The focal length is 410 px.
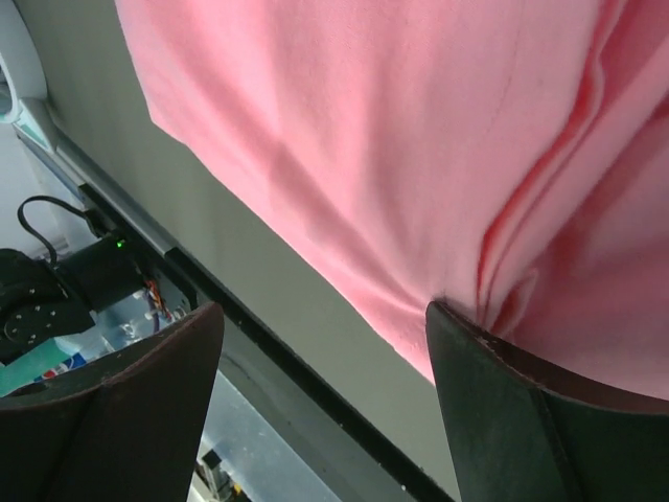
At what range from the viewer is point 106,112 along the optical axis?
11.96 inches

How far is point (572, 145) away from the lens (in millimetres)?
90

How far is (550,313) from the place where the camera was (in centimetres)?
11.5

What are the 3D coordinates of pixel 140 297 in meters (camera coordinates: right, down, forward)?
(-0.247, 0.055, 0.520)

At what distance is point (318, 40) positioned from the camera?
11.8 cm

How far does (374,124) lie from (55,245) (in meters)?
0.758

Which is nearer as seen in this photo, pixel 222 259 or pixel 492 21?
pixel 492 21

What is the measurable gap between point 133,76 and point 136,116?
31 millimetres

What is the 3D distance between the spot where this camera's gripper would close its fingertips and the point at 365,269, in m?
0.022

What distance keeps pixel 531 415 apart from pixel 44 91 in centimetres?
45.3

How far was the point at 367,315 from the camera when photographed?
0.171m

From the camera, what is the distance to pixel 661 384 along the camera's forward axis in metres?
0.107

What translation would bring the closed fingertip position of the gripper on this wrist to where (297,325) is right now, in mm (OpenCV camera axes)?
(-20, 26, 115)

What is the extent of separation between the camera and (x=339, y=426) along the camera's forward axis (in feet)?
0.982

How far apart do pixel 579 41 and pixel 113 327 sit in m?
0.735

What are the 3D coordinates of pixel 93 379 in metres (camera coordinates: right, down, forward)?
(-0.047, 0.024, 0.079)

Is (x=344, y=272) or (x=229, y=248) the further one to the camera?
(x=229, y=248)

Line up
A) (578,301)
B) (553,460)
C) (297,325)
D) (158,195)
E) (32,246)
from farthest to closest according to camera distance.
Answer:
(32,246) → (158,195) → (297,325) → (578,301) → (553,460)

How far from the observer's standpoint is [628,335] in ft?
0.345

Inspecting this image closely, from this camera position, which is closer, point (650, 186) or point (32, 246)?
point (650, 186)

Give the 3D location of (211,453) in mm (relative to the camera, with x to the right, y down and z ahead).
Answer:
(-222, 360, 737)

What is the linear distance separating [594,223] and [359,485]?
11.81 inches

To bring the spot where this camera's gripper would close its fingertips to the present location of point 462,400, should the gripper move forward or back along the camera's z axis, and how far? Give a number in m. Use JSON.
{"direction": "back", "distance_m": 0.039}

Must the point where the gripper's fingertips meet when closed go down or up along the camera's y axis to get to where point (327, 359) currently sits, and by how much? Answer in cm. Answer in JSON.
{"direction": "down", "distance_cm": 4.6}

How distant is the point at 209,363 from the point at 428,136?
9.5 centimetres

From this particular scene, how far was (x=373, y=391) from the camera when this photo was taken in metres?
0.240

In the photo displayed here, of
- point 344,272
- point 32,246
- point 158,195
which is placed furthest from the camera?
point 32,246
